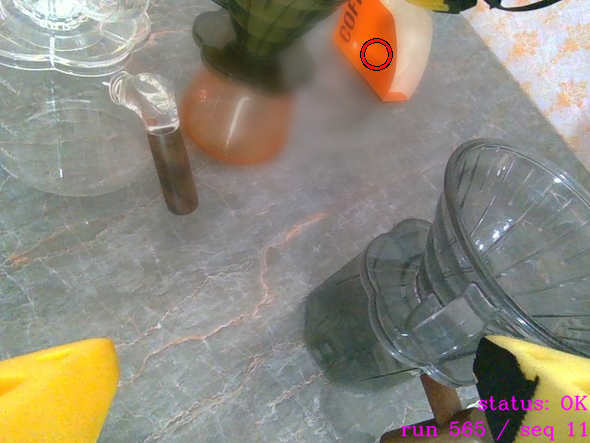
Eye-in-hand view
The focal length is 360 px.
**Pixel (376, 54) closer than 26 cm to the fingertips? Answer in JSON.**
{"estimate": false}

